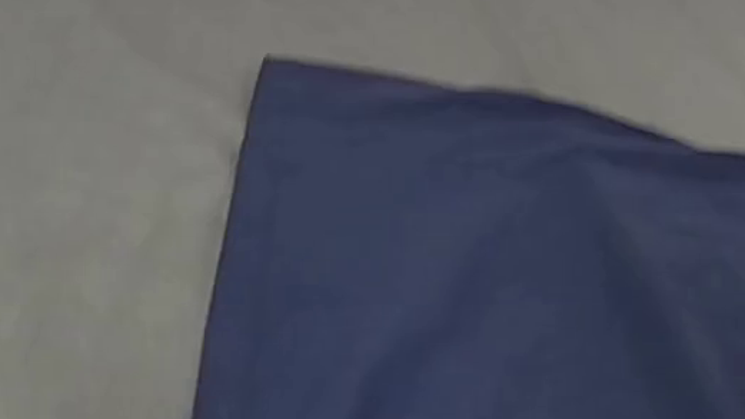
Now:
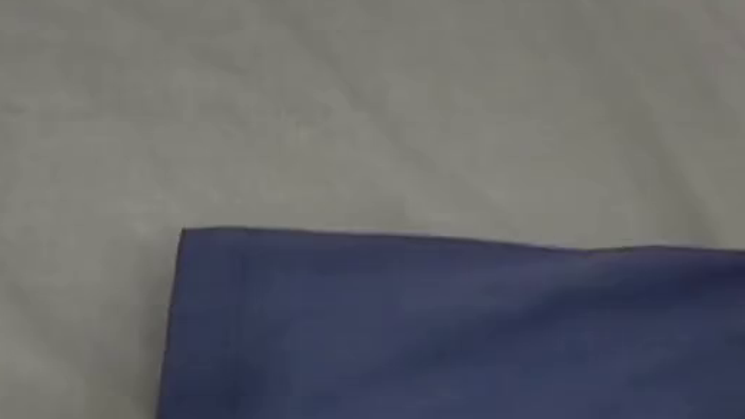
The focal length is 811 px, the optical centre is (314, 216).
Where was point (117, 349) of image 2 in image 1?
[229, 96]
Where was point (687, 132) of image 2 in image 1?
[543, 66]
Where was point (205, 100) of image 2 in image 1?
[272, 18]
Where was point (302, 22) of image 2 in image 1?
out of view
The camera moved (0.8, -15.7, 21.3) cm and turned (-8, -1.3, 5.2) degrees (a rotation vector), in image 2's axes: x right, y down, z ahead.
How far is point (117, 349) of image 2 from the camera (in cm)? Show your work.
Match in image 1: (229, 96)
Lens distortion: small
With the camera's turn undone = (229, 96) rotated by (8, 1.3, -5.2) degrees = (229, -15)
Shift in y = -15 - 349 = -364 px
Pixels from centre = -15 - 216 = -231 px
Depth = (focal length * move down - pixels from centre * move ahead) / shift = (811 * (-15.7) - (-231) * 21.3) / (-364) = (-12732.7 - (-4920.3)) / (-364) = -7812.4 / (-364) = 21.5 cm
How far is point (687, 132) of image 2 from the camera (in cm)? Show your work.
Match in image 1: (543, 66)
Lens distortion: too large to triangulate
Depth by eye ≈ 29.8 cm
